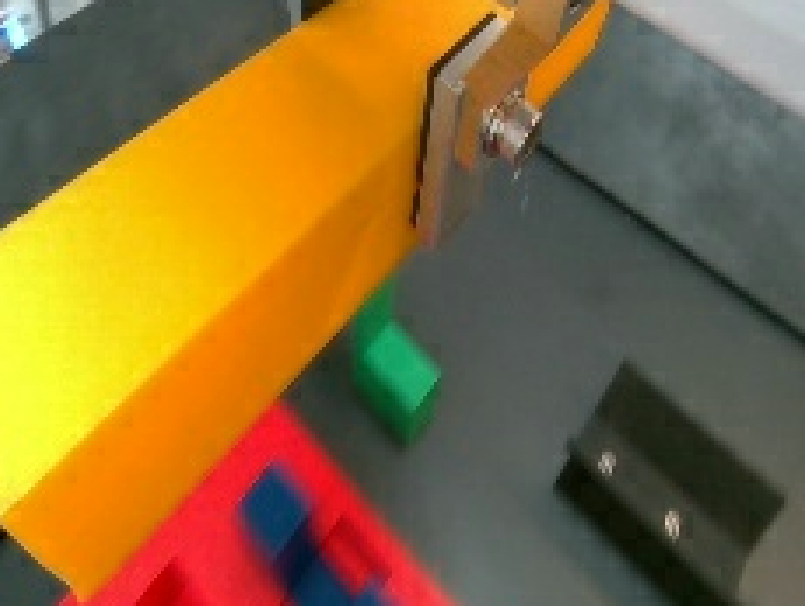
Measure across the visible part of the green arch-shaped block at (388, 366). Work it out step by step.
Physical span ~ 6.1 cm
Edge pixels: (354, 384), (422, 349)
Span in pixels = sqrt((422 - 354)**2 + (384 - 349)**2) = 76 px
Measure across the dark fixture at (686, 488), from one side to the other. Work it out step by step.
Physical span ~ 9.2 cm
Edge pixels: (630, 554), (723, 445)
Span in pixels = sqrt((723 - 630)**2 + (554 - 445)**2) = 143 px
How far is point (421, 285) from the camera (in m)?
0.49
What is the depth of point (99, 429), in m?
0.09
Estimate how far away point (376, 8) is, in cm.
15.2
